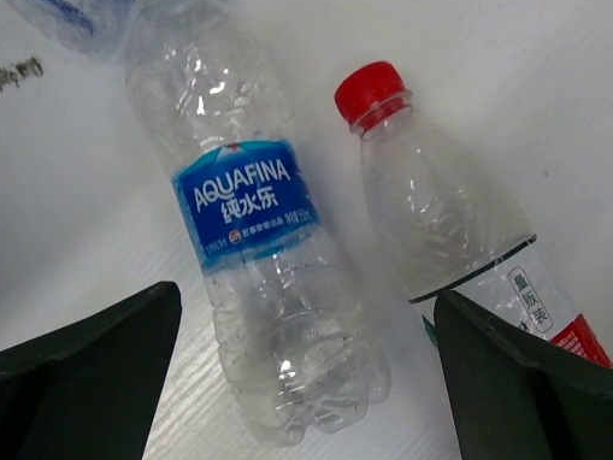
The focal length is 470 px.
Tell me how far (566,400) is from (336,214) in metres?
0.18

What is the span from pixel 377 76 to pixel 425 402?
158 millimetres

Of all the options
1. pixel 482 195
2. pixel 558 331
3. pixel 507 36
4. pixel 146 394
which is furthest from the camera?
pixel 507 36

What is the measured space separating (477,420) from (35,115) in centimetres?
26.3

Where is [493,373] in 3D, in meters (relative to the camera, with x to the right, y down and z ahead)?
(0.039, 0.030, 0.096)

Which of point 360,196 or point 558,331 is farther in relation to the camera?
point 360,196

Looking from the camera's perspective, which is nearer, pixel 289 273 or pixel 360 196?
pixel 289 273

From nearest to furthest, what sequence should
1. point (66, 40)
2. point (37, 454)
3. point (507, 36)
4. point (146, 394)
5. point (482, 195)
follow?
point (37, 454)
point (146, 394)
point (482, 195)
point (66, 40)
point (507, 36)

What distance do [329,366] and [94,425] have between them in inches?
4.34

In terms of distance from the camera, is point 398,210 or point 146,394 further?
point 398,210

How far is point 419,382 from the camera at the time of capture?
0.23 meters

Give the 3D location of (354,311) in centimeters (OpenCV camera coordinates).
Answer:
(2.1, 3.6, 20.6)

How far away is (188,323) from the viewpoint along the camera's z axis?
241 mm

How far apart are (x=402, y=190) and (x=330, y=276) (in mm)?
53

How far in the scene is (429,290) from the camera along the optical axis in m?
0.20

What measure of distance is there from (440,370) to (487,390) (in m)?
0.14

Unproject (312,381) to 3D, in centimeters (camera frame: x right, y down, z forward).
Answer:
(0.3, 6.2, 19.1)

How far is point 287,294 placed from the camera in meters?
0.19

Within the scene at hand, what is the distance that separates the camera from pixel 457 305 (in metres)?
0.12

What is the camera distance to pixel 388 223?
22.5cm

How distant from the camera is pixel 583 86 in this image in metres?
0.25

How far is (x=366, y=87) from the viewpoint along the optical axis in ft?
0.69

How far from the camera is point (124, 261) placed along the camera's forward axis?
24.7 centimetres
